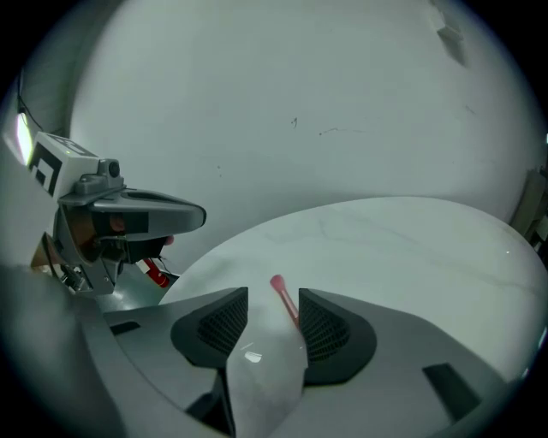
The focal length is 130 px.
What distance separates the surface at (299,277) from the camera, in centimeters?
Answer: Roughly 19.7 centimeters from the viewpoint.
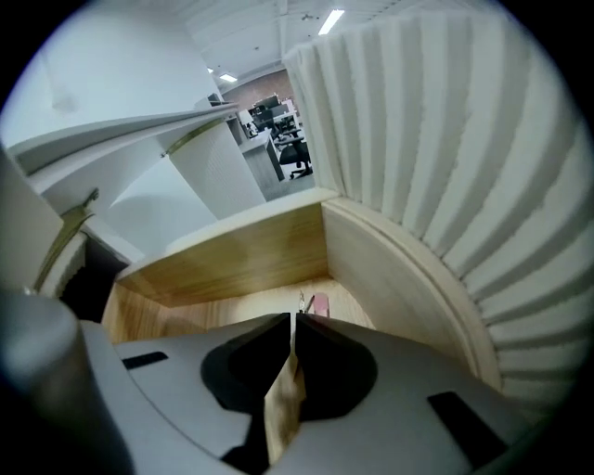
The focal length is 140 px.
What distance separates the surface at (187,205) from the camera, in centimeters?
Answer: Roughly 78.3 centimeters from the viewpoint.
